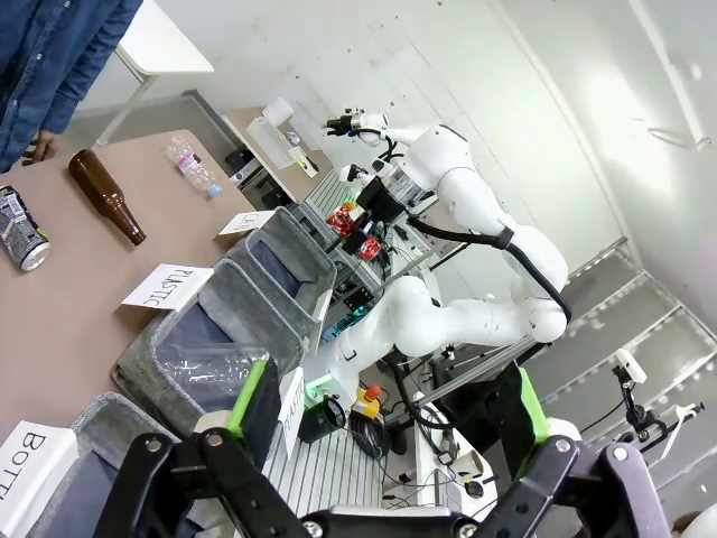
Question: Guess how far pixel (x=491, y=283) is from the lens. Measure in meters.
Answer: It's about 3.82 m away.

Question: Which is the far one, pixel (x=63, y=358) or pixel (x=676, y=252)?
Answer: It would be pixel (x=676, y=252).

Question: quick q: pixel (x=352, y=129) under 4 m from the cam?
Answer: yes

Question: Where along the depth axis is pixel (x=527, y=148), counting from the camera, in meters?
Answer: Roughly 3.43 m.

Question: Could you check which is nearer to the camera, pixel (x=574, y=388) or pixel (x=590, y=305)?
Answer: Should be pixel (x=574, y=388).

Question: Could you work out the distance between pixel (x=574, y=388) and pixel (x=676, y=252), in meters?
Answer: About 1.42 m apart.

